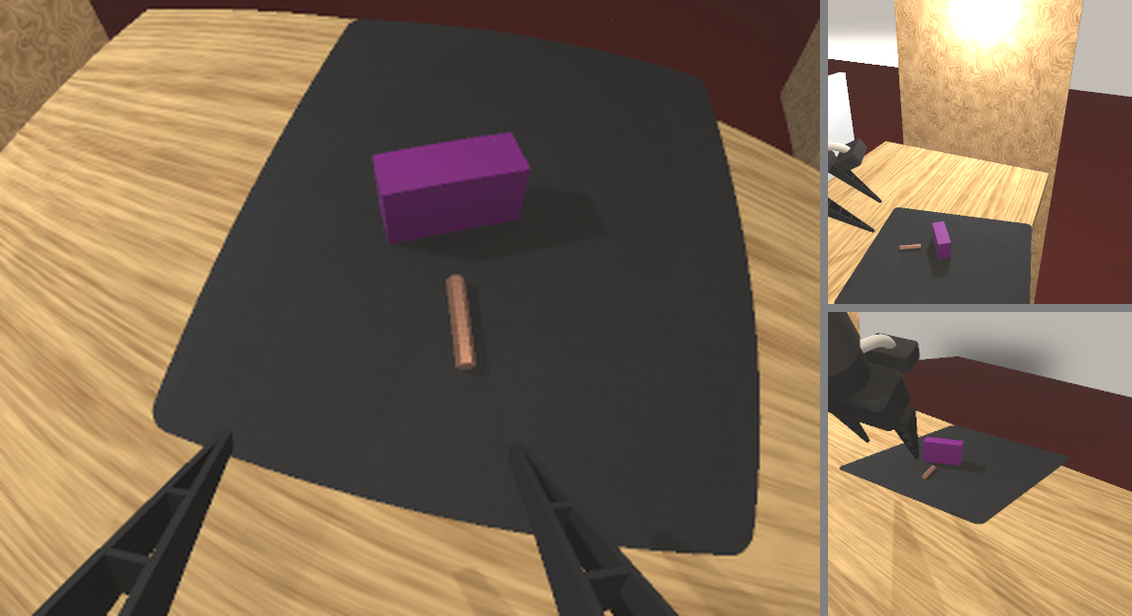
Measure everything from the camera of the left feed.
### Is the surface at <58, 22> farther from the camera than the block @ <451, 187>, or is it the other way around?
The surface at <58, 22>.

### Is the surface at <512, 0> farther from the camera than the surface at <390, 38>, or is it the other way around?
The surface at <512, 0>.

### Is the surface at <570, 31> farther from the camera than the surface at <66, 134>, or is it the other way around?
The surface at <570, 31>.

